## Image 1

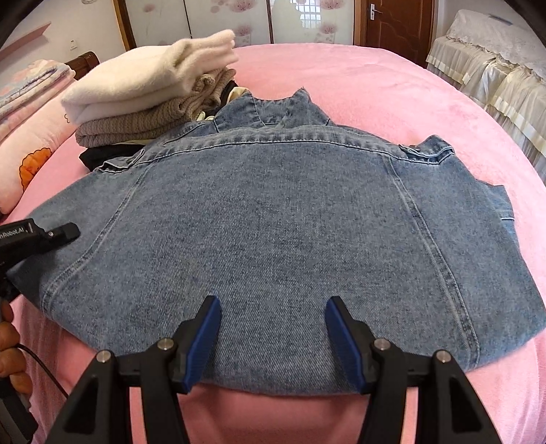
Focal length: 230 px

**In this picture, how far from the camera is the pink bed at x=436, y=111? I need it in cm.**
approximately 34.0 cm

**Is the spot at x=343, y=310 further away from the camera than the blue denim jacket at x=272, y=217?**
no

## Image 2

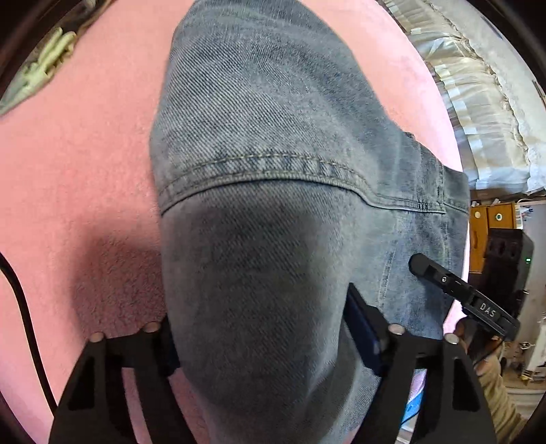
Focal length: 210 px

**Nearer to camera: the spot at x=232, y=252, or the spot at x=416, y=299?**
the spot at x=232, y=252

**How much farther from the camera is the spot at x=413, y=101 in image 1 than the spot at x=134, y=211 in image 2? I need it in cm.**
27.9 cm

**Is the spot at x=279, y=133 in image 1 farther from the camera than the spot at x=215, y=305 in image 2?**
yes

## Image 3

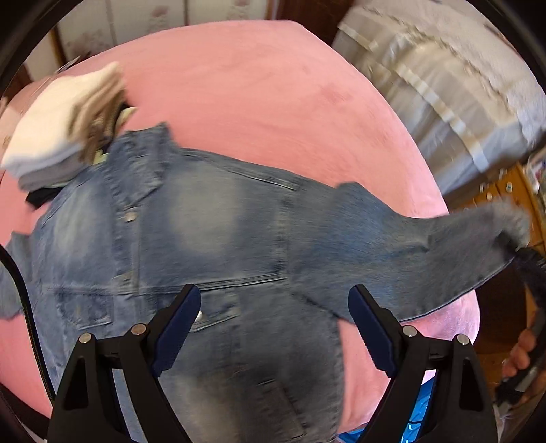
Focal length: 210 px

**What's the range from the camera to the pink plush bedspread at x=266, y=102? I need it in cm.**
approximately 40.9 cm

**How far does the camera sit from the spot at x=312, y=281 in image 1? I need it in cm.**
approximately 13.9 cm

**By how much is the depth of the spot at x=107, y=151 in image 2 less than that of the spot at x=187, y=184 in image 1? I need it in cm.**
12.4 cm

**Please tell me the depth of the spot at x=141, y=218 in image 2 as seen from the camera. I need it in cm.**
approximately 8.7 cm

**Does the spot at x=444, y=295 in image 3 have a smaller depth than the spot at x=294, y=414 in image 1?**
no

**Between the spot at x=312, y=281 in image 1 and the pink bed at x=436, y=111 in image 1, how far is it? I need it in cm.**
approximately 47.0 cm

